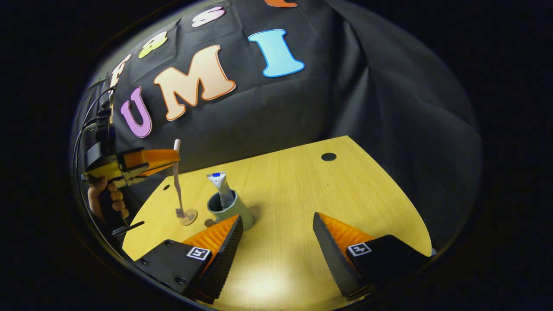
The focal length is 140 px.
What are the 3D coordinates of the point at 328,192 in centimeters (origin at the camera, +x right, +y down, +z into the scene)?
(13.1, 9.7, 32.9)

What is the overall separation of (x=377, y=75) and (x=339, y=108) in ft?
0.96

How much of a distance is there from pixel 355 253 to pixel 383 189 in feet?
1.00

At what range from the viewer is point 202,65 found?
1.242 ft

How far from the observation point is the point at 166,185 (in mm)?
610

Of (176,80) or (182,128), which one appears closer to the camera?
(176,80)

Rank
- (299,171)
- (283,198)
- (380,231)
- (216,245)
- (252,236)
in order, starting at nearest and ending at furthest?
(216,245) → (380,231) → (252,236) → (283,198) → (299,171)

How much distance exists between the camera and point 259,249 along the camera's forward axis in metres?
0.23

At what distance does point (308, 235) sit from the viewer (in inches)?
9.44

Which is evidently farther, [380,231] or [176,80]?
[176,80]

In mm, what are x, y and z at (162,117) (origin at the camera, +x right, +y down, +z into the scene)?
(-546, -224, 464)

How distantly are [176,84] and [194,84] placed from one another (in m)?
0.10

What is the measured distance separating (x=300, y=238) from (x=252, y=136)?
18.60 inches

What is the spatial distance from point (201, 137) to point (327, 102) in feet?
1.89

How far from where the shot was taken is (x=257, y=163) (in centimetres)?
57.3

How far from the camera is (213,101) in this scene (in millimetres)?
475

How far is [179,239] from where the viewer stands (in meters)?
0.27

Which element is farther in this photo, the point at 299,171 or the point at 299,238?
the point at 299,171

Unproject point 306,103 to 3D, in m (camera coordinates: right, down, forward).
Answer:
(0.118, -0.252, 0.505)

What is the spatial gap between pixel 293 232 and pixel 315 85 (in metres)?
0.56

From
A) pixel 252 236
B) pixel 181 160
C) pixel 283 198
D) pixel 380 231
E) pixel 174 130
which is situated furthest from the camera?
pixel 181 160

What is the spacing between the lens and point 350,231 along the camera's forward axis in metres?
0.09

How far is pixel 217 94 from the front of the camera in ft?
1.52
